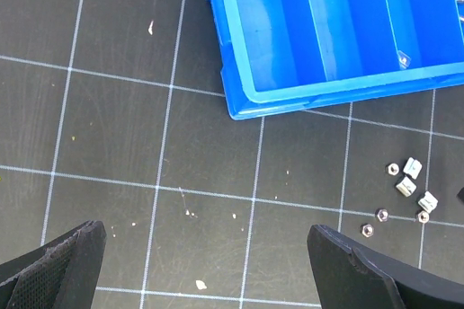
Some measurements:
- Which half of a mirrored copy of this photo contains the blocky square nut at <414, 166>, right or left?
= left
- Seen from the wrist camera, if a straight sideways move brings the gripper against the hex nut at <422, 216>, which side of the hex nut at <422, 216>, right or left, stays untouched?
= right
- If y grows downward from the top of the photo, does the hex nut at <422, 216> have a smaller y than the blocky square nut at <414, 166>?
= no
